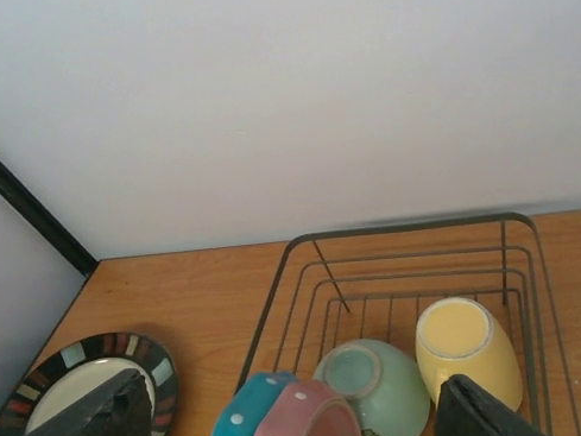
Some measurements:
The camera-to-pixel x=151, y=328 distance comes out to 68.1 centimeters.
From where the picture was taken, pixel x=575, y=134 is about 48.4 centimeters away.
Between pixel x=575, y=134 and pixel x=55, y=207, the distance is 79.6 centimeters.
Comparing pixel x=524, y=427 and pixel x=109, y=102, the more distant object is pixel x=109, y=102.
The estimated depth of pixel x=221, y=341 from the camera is 60.9 centimeters.
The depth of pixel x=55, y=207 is 82.4 centimeters.
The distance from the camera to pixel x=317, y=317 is 57.6 centimeters.
